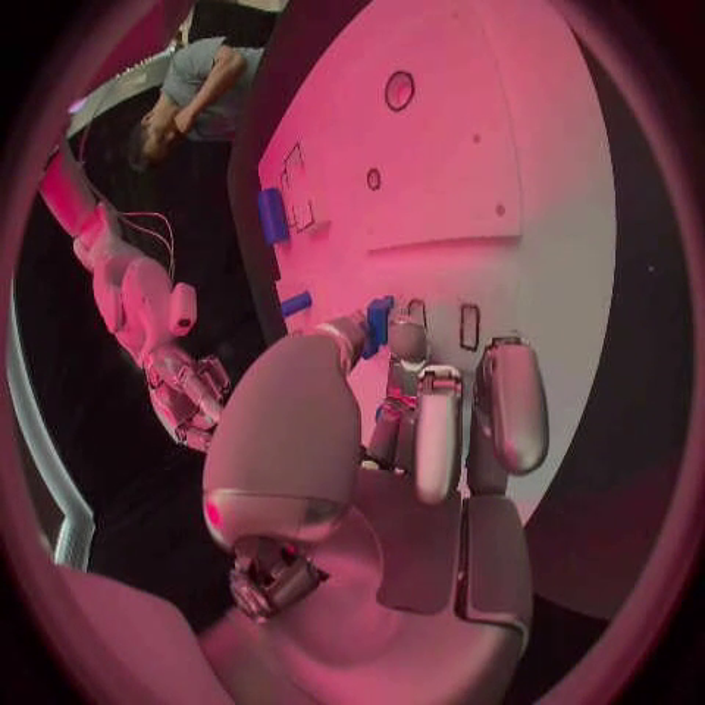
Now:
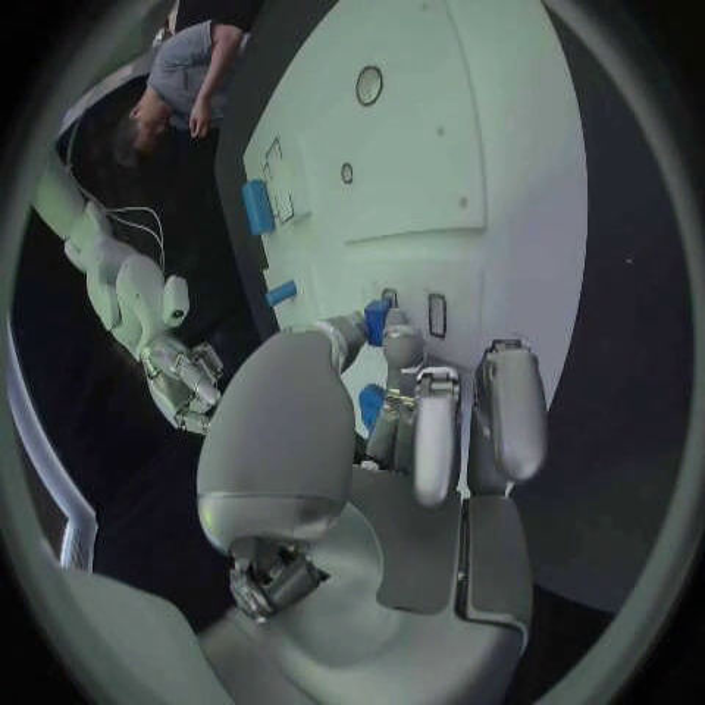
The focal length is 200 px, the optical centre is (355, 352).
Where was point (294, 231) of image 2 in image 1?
[311, 240]
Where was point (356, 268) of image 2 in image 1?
[379, 278]
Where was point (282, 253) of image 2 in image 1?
[297, 263]
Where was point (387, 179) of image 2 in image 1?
[417, 186]
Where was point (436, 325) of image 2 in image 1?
[468, 337]
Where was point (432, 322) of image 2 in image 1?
[464, 334]
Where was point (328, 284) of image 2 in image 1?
[347, 295]
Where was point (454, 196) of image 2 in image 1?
[490, 203]
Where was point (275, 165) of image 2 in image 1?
[294, 171]
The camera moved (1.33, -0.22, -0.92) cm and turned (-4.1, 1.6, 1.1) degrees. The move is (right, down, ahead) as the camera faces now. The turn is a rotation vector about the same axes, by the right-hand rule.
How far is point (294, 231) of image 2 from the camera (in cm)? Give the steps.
Match in image 1: (311, 240)
Lens distortion: too large to triangulate
Estimated depth ≈ 20.4 cm
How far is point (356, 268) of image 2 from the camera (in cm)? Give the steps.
Match in image 1: (379, 278)
Lens distortion: too large to triangulate
Estimated depth ≈ 15.6 cm
